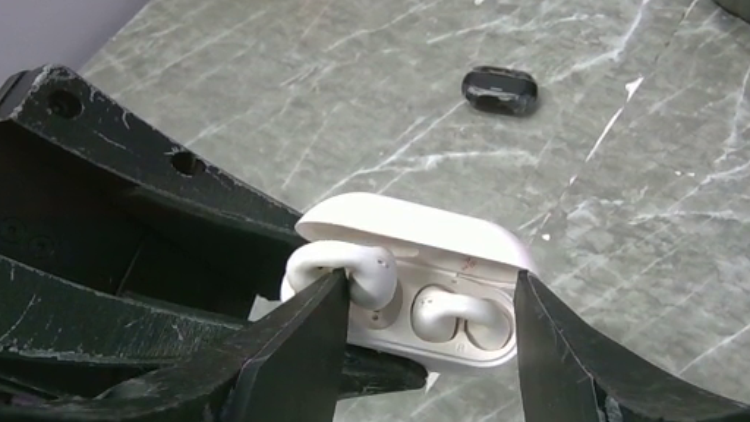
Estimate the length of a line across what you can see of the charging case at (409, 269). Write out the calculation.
Real span: about 3.9 cm
Edges: (390, 352), (425, 207)
Span in the image = sqrt((425 - 390)^2 + (352 - 207)^2) = 149 px
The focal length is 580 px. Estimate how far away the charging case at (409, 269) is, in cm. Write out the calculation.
Distance = focal length * real span / span in the image = 580 * 3.9 / 149 = 15.2 cm
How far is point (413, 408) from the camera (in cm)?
42.7
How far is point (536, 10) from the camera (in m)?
0.555
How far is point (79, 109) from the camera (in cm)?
15.0
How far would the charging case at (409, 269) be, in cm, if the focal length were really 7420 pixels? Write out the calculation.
Distance = focal length * real span / span in the image = 7420 * 3.9 / 149 = 194.2 cm
